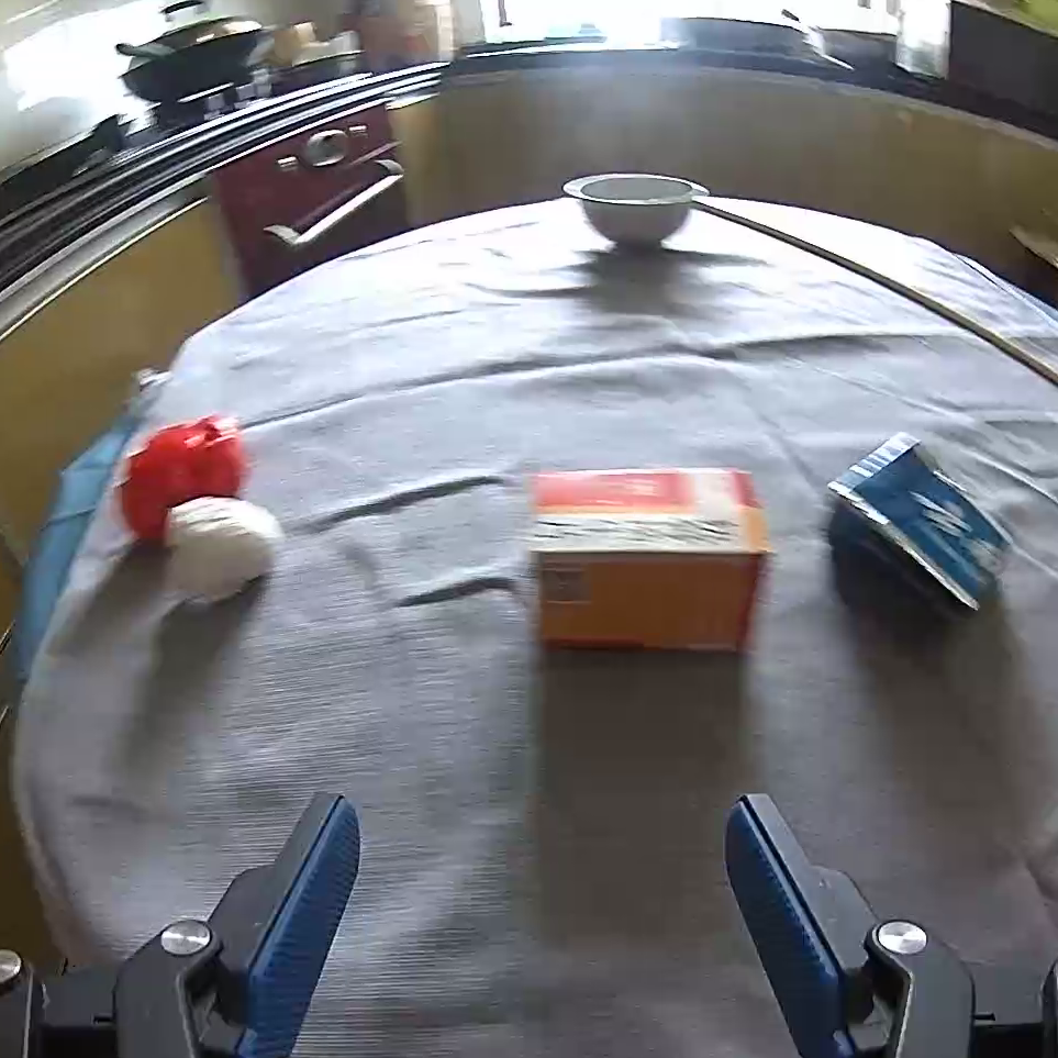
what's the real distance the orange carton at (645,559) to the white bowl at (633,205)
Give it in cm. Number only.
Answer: 41.3
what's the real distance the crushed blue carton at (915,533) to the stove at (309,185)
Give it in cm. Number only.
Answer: 89.7
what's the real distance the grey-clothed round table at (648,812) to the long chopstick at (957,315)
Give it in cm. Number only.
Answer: 49.2
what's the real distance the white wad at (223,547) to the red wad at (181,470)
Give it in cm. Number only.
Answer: 7.4
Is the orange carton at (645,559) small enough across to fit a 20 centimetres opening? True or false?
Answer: True
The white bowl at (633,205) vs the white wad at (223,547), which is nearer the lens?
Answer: white wad
